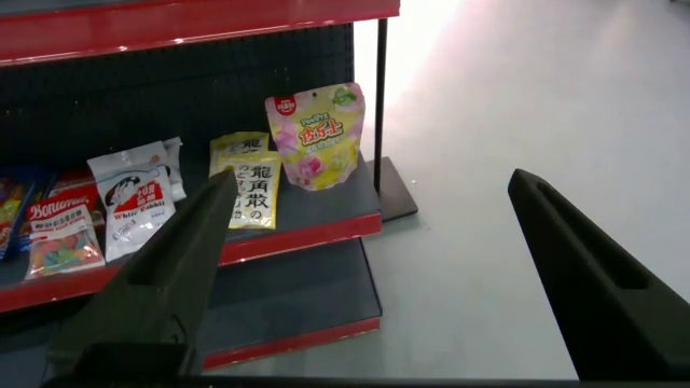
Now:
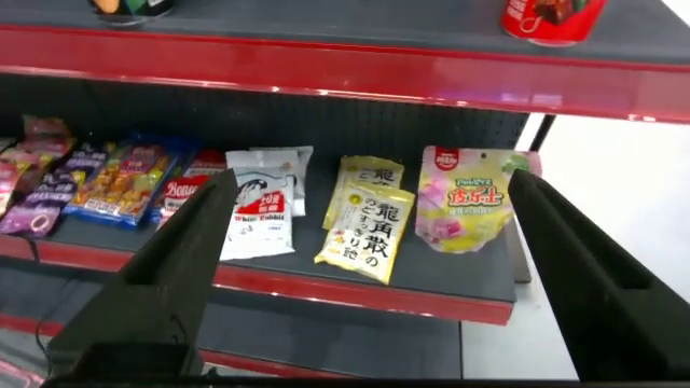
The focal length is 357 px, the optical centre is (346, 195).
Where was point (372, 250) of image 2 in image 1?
[254, 205]
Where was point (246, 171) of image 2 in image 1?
[115, 174]
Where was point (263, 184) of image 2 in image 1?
[136, 180]
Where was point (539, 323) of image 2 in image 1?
[432, 242]
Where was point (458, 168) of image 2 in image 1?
[298, 110]
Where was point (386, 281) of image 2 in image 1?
[272, 227]
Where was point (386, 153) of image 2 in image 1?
[250, 127]
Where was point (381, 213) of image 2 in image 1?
[255, 175]
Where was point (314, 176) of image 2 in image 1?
[190, 165]
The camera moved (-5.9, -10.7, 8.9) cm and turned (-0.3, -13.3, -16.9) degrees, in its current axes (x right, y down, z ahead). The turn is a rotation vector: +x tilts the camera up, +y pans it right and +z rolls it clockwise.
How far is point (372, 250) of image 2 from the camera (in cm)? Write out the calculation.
Same point in image 1: (254, 205)
Lens distortion: small
With the camera's turn undone = (254, 205) rotated by (0.3, 13.3, 16.9) degrees = (339, 188)
Disparity in y = 188 - 250 = -62 px
Pixels from centre = 188 - 195 = -7 px
Depth = (focal length · move down - pixels from centre · move ahead) / disparity = (357 · (-10.7) - (-7) · 8.9) / (-62) = (-3819.9 - (-62.3)) / (-62) = -3757.6 / (-62) = 60.6 cm
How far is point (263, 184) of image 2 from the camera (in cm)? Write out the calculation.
Same point in image 1: (136, 180)
Lens distortion: small
With the camera's turn undone = (136, 180) rotated by (0.3, 13.3, 16.9) degrees = (247, 136)
Disparity in y = 136 - 184 = -48 px
Pixels from centre = 136 - 195 = -59 px
Depth = (focal length · move down - pixels from centre · move ahead) / disparity = (357 · (-10.7) - (-59) · 8.9) / (-48) = (-3819.9 - (-525.1)) / (-48) = -3294.8 / (-48) = 68.6 cm
